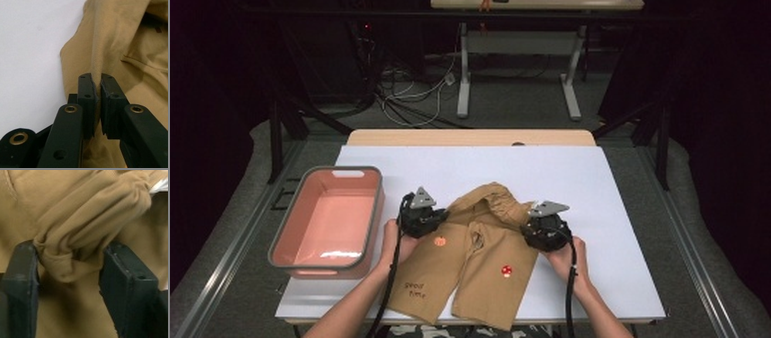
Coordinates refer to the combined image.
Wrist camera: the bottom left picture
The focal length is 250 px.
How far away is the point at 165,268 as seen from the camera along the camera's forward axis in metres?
0.139

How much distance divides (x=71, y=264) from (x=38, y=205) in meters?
0.027

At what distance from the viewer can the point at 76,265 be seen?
10.1cm

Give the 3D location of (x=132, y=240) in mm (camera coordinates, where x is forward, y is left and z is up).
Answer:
(140, -26, 8)

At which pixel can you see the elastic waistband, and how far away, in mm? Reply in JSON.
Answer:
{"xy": [81, 216], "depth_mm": 91}

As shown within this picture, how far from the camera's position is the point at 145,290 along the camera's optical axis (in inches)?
2.96

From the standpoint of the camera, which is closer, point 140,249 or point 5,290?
point 5,290

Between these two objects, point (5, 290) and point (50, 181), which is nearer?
point (5, 290)

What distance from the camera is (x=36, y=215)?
9.4cm

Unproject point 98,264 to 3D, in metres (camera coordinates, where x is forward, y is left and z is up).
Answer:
(0.100, -0.005, -0.004)

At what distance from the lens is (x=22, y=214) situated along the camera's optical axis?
10.0cm

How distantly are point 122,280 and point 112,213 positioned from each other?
0.086ft

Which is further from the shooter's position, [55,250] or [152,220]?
[152,220]

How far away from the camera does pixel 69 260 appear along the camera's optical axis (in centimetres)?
9.7

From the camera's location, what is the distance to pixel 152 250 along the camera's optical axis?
0.142 metres

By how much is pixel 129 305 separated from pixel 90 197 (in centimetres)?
4.1

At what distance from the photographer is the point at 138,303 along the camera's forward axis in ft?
0.249
